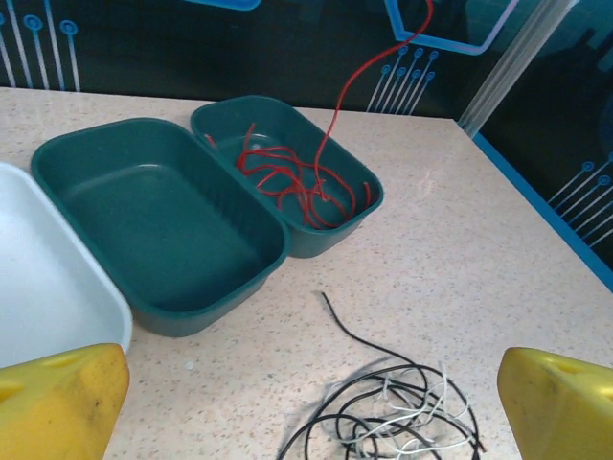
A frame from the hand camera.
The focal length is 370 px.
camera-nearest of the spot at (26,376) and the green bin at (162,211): spot at (26,376)
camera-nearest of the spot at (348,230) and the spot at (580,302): spot at (348,230)
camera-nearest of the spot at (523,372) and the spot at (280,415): spot at (523,372)
